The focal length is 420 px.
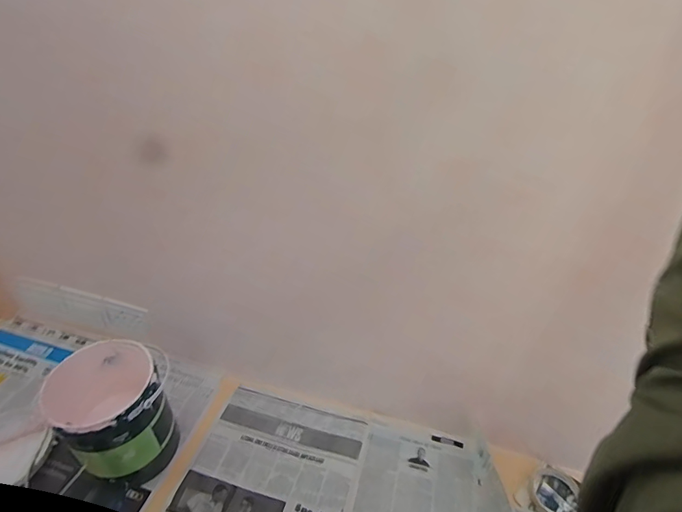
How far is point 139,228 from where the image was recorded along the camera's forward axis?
87.2 cm

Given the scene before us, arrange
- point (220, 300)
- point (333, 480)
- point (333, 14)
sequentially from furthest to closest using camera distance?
point (220, 300)
point (333, 480)
point (333, 14)

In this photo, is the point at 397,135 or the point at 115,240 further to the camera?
the point at 115,240

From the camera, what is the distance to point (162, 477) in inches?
30.73

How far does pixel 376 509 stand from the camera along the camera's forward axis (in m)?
0.74

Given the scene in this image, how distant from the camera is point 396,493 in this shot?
0.76m

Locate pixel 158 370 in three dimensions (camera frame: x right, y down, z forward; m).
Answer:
(-0.325, 0.203, 0.754)

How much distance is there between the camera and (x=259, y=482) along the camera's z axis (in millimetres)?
769

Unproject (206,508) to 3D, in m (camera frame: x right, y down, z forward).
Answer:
(-0.233, 0.437, 0.735)

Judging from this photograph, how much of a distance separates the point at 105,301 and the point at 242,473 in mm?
497

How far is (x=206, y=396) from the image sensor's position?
0.92m

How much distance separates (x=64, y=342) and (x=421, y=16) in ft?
3.43

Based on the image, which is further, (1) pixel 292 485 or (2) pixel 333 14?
(1) pixel 292 485

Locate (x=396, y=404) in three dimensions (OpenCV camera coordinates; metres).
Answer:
(0.115, 0.305, 0.874)

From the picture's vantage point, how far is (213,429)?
85.5cm

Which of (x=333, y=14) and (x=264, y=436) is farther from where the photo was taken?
(x=264, y=436)

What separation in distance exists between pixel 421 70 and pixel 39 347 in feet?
3.44

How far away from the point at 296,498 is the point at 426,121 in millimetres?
677

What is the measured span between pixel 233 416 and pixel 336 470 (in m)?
0.24

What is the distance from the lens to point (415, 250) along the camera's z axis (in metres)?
0.78

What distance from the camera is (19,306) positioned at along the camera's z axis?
1080 mm

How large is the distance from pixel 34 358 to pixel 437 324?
92.3 cm

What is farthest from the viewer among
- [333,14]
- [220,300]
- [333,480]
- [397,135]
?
[220,300]
